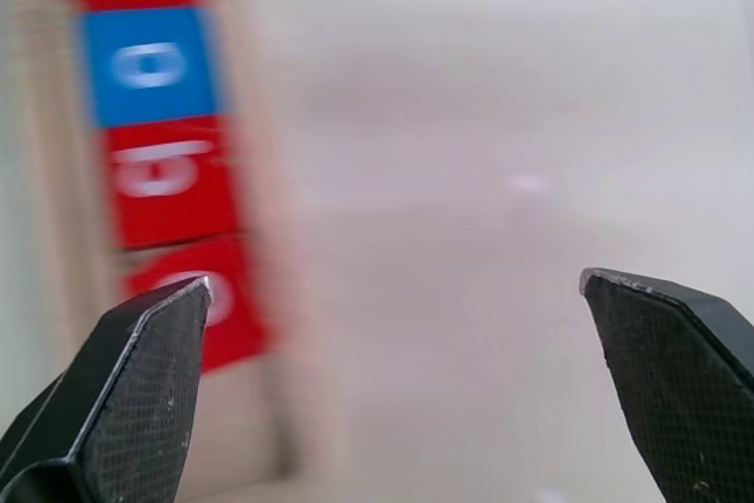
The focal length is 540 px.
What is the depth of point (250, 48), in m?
0.149
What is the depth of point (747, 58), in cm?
18.5
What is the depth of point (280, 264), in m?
0.140
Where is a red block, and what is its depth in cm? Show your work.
Position in the image: (170, 183)
Edge pixels: (162, 121), (177, 241)
Size in the image = sqrt((177 - 162)**2 + (241 - 121)**2) = 121 px
True size ~ 3.2 cm
Depth = focal length * true size / size in the image = 540 * 3.2 / 121 = 14.3 cm
